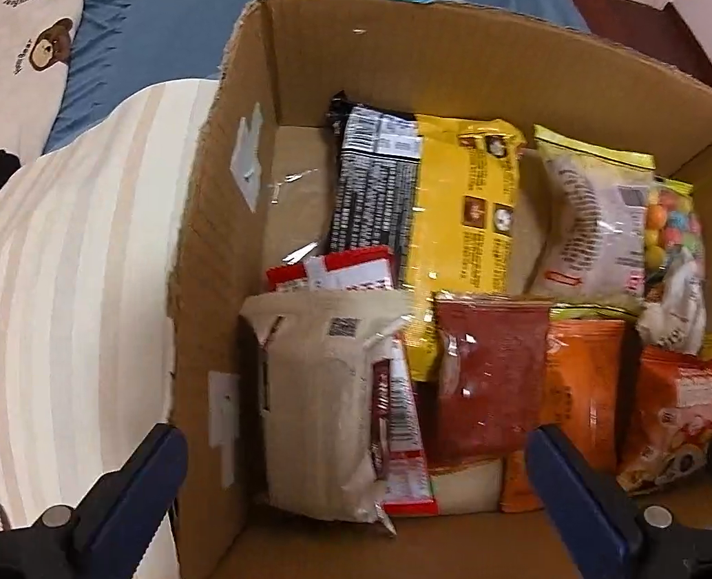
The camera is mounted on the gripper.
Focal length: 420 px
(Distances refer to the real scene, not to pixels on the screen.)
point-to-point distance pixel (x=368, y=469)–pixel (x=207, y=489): 6.9 cm.
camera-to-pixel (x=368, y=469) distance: 16.8 cm.
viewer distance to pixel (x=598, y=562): 6.1 cm.
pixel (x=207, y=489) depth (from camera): 13.3 cm.
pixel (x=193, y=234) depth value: 13.0 cm.
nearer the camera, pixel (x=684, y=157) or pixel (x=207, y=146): Pixel (x=207, y=146).
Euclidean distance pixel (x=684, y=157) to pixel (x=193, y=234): 34.3 cm.
